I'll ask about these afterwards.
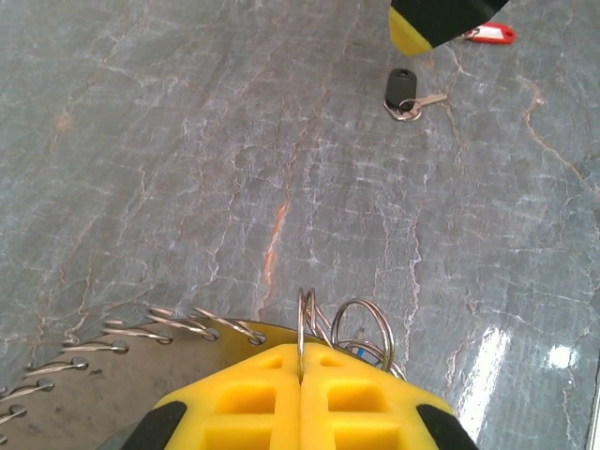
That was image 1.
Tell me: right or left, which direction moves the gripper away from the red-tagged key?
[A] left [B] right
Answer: A
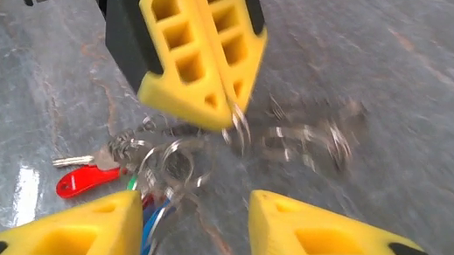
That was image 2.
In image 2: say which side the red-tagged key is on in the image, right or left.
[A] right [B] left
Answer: B
